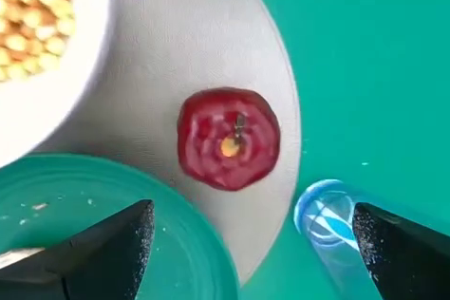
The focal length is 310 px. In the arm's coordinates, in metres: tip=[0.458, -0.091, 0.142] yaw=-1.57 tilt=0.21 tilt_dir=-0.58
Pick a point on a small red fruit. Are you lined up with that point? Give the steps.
Small red fruit: at (231, 140)
Spot straight below the gripper: (235, 180)
Error right in the image ≈ -0.003 m
Error up in the image ≈ 0.021 m
Image right, in the arm's axes = (cos(yaw), sin(yaw)) = (cos(-1.57), sin(-1.57)) = (0.001, -1.000)
Image up, in the arm's axes = (-sin(yaw), cos(yaw)) = (1.000, 0.001)
Move = error right × image right + error up × image up = -0.003 × (0.001, -1.000) + 0.021 × (1.000, 0.001) = (0.021, 0.003) m
New position = tip + move = (0.458, -0.091) + (0.021, 0.003) = (0.479, -0.088) m
Distance to move = √(0.021² + 0.003²) = 0.021 m
Lined up (within 0.02 m)? 0.021 ≥ 0.02, so no
